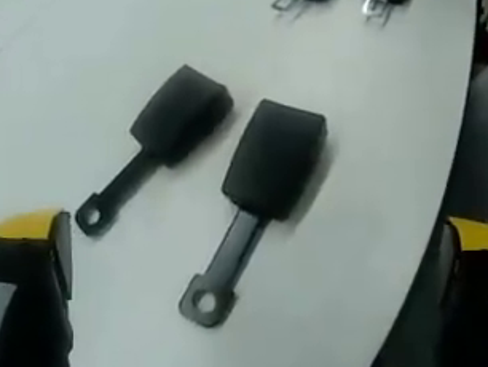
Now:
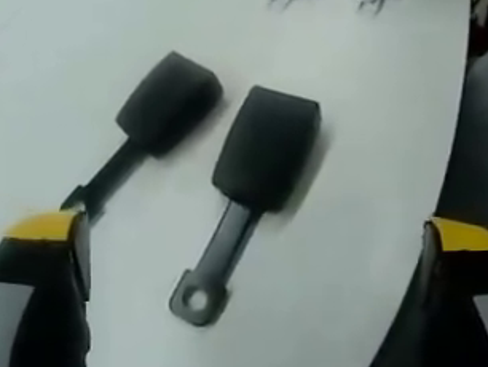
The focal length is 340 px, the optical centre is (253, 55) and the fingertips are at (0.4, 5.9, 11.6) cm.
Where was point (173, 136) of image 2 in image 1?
[185, 147]
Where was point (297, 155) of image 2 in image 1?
[303, 166]
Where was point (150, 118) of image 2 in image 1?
[163, 130]
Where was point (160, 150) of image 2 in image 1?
[172, 160]
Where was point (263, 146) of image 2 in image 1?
[271, 158]
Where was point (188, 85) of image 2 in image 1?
[200, 98]
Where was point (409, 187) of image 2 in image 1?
[412, 198]
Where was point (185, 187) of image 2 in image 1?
[196, 196]
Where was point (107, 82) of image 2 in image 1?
[118, 94]
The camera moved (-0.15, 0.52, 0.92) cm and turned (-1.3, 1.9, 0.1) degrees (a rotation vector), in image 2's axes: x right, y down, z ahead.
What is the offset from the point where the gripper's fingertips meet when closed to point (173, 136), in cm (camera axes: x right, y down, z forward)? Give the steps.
Match in image 1: (185, 147)
Lens distortion: small
Without the rotation = (185, 147) rotated by (1.3, -1.9, -0.1) degrees = (174, 140)
Shift in y = 140 - 136 = 4 px, too small to triangulate
Estimated depth: about 23.4 cm
Right of the camera: about -5.8 cm
Down from the camera: about 5.8 cm
Offset = (right, down, depth) - fingertips = (-5.8, 5.8, 23.4) - (0.4, 5.9, 11.6) = (-6.2, -0.1, 11.8) cm
Between the fingers? no
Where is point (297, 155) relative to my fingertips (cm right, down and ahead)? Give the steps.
Match in image 1: (303, 166)
Lens distortion: small
Without the rotation = (303, 166) rotated by (1.3, -1.9, -0.1) degrees = (291, 157)
Shift in x = 291 - 297 = -6 px, too small to triangulate
Estimated depth: about 20.1 cm
Right of the camera: about 2.7 cm
Down from the camera: about 6.1 cm
Offset = (right, down, depth) - fingertips = (2.7, 6.1, 20.1) - (0.4, 5.9, 11.6) = (2.3, 0.2, 8.5) cm
Between the fingers? no
